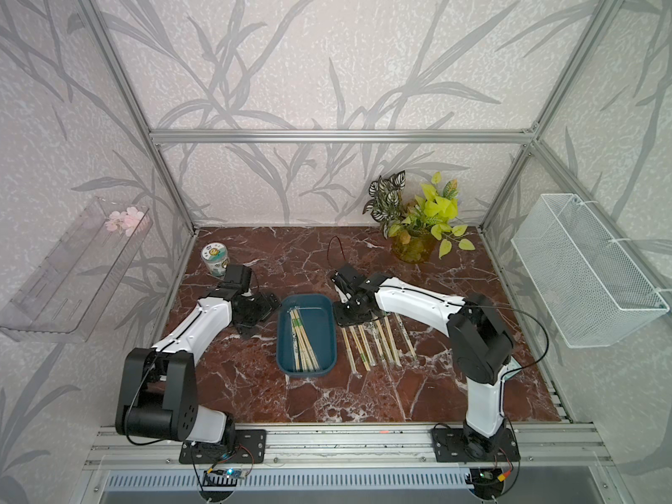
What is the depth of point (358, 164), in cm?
107.0
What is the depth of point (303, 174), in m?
1.10
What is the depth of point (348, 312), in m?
0.80
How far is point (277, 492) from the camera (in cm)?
69.5
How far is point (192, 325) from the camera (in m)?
0.53
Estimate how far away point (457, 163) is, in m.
1.06
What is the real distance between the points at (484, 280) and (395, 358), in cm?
44.4
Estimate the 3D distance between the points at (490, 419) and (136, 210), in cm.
91.8
